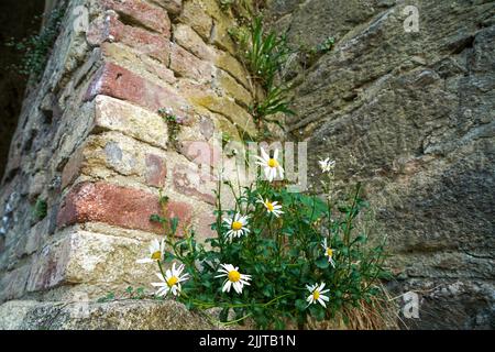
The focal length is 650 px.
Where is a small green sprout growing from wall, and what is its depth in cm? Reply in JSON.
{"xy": [171, 124], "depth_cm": 110.8}
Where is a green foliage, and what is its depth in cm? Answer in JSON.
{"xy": [282, 257], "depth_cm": 98.4}
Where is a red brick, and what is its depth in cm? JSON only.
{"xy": [117, 207], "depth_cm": 99.1}
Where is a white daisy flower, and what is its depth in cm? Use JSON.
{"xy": [171, 281], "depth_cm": 89.0}
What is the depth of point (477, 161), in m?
0.985
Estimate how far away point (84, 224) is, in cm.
96.3
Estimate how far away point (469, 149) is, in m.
1.002
